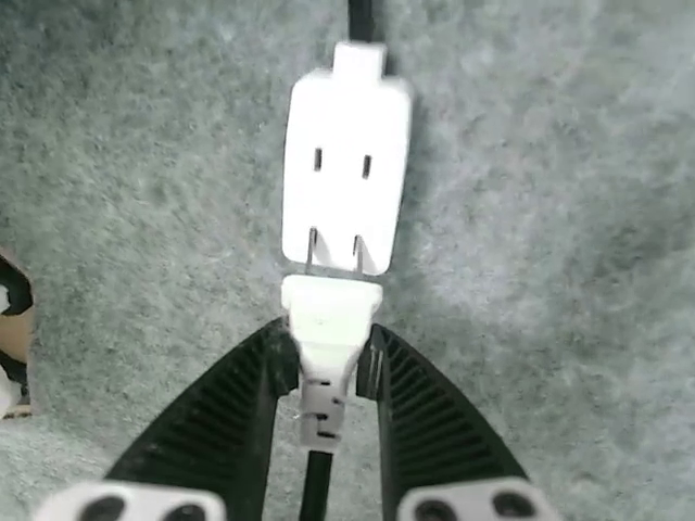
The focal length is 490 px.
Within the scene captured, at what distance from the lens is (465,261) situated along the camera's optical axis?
5.71 inches

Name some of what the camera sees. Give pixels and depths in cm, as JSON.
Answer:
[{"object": "socket", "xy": [346, 174], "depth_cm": 12.0}, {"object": "plug", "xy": [329, 306], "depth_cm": 11.8}]

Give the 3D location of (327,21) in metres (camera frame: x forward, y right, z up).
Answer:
(0.121, -0.007, 0.059)

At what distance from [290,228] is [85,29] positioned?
0.258 ft

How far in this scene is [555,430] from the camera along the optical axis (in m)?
0.168

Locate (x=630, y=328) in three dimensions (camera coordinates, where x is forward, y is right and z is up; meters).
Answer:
(0.144, 0.080, -0.020)

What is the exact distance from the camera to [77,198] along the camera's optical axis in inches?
6.37

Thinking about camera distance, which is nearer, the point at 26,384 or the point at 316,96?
the point at 316,96

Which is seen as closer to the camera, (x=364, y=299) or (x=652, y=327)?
(x=364, y=299)

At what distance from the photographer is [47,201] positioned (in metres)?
0.165

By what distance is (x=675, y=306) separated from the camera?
0.454 feet

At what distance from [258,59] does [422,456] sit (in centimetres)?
10.4

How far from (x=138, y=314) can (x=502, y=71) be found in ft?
0.483

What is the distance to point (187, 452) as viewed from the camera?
0.084m

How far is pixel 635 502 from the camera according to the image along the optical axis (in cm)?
17.8

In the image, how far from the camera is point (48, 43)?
0.137 m

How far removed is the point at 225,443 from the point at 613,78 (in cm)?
11.5
